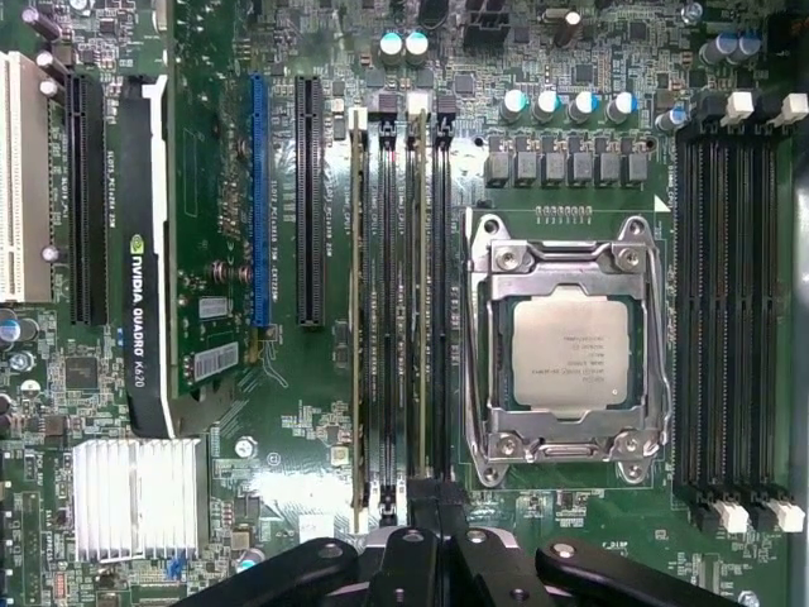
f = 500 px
How broad is the processor socket @ [568, 348]?
A. 4.5 centimetres
B. 2.6 centimetres
A. 4.5 centimetres

Pick the farther one: the processor socket @ [568, 348] or the graphics card @ [145, 280].
A. the graphics card
B. the processor socket
B. the processor socket

Compute the depth of the finned heatsink @ [133, 497] in camera coordinates.
A. 9.1 centimetres
B. 17.8 centimetres
B. 17.8 centimetres

